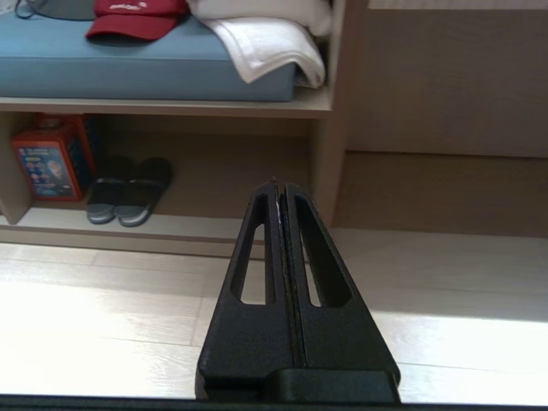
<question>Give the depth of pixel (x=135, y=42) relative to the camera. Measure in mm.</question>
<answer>Approximately 693 mm.</answer>
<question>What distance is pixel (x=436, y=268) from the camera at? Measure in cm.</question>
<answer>The camera is 97.1 cm from pixel (x=436, y=268).</answer>
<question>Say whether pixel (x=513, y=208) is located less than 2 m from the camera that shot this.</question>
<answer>yes</answer>
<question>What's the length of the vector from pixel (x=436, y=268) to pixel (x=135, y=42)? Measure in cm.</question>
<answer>Just about 87.1 cm.</answer>
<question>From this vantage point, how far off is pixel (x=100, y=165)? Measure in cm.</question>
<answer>I'd say 108.8 cm.</answer>
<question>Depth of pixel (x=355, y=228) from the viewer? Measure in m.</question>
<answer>Approximately 1.070 m.</answer>
